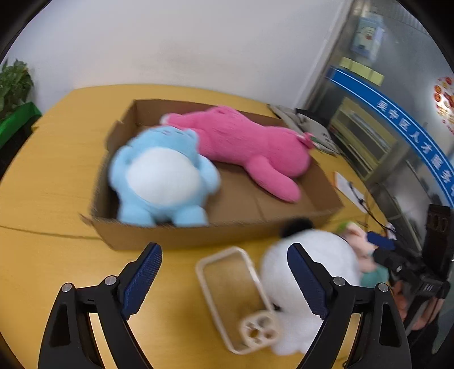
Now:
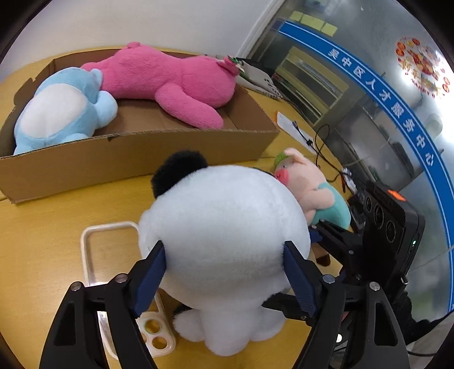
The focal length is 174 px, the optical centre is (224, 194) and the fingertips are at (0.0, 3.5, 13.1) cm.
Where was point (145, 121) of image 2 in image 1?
[239, 190]
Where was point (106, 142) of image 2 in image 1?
[238, 227]
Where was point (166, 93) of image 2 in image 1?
[257, 166]
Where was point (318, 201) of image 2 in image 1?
[365, 267]
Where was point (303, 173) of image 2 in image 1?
[358, 243]
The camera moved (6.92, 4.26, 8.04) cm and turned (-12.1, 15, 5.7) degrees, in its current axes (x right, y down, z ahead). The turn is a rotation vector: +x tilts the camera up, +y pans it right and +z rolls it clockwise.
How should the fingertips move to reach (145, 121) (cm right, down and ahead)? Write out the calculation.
In image 1: (239, 190)
Lens distortion: too large to triangulate
Estimated depth: about 26.7 cm
Right of the camera: about -13.8 cm
Down from the camera: about -12.8 cm
Offset = (right, down, depth) - fingertips = (-13.8, -12.8, 26.7) - (0.0, 3.5, 13.1) = (-13.8, -16.3, 13.6) cm
If I closed now, would that point be between the fingertips? no
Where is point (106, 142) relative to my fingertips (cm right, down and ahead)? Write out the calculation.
In image 1: (238, 227)
Lens distortion: too large to triangulate
Estimated depth: about 14.0 cm
Right of the camera: about -11.8 cm
Down from the camera: about -5.2 cm
Offset = (right, down, depth) - fingertips = (-11.8, -5.2, 14.0) - (0.0, 3.5, 13.1) = (-11.8, -8.7, 0.9) cm
If I closed now, would that point be between the fingertips? no
